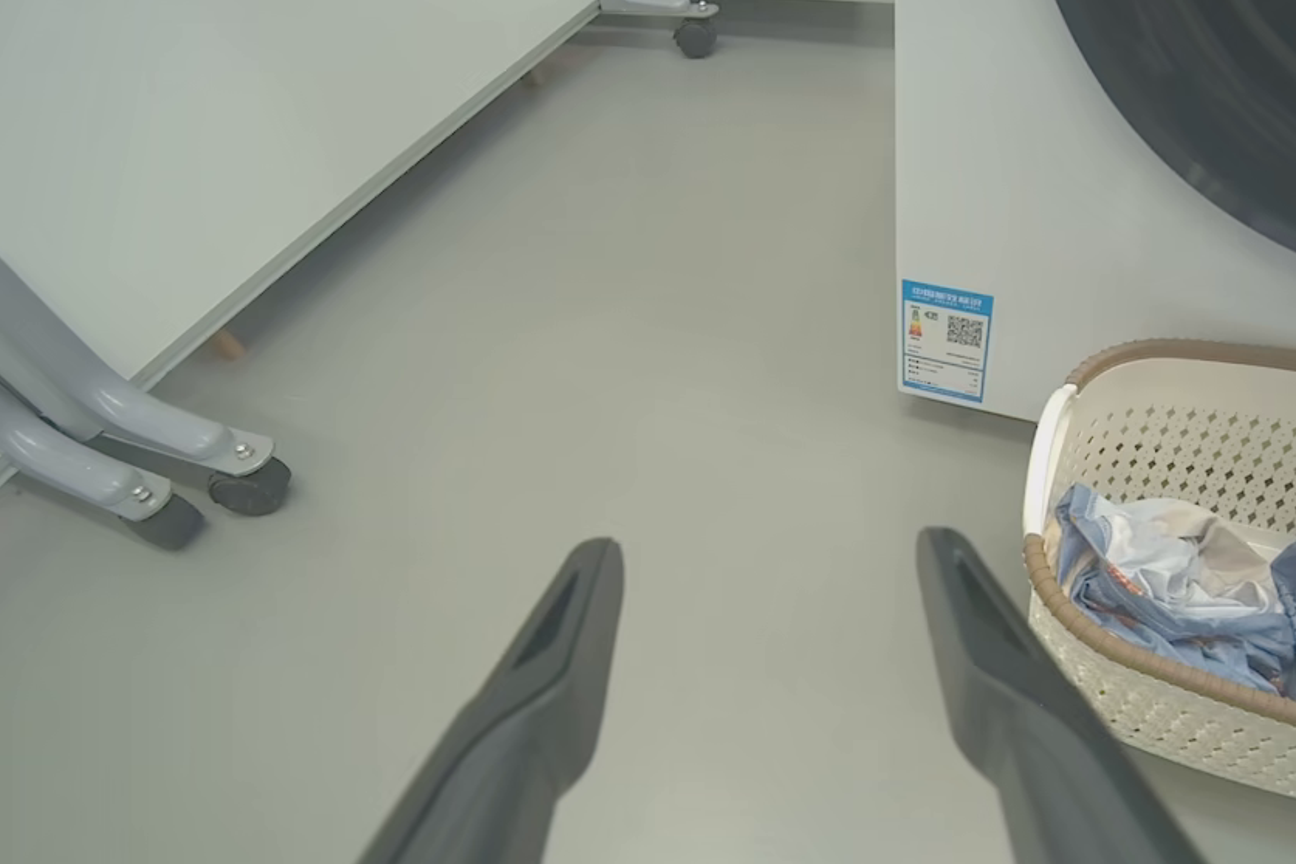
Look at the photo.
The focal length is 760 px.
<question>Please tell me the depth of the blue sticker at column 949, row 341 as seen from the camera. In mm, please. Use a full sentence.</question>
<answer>The depth of the blue sticker at column 949, row 341 is 568 millimeters.</answer>
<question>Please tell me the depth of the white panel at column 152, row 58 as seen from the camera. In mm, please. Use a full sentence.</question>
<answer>The depth of the white panel at column 152, row 58 is 650 millimeters.</answer>
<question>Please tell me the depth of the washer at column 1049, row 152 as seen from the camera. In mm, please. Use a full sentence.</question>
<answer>The depth of the washer at column 1049, row 152 is 431 millimeters.</answer>
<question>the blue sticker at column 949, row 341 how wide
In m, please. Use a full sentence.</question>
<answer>Measured across, the blue sticker at column 949, row 341 comes to 0.066 meters.</answer>
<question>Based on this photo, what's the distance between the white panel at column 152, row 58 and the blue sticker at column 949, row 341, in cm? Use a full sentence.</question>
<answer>Measured in 3D, the distance from the white panel at column 152, row 58 to the blue sticker at column 949, row 341 is 73.5 centimeters.</answer>
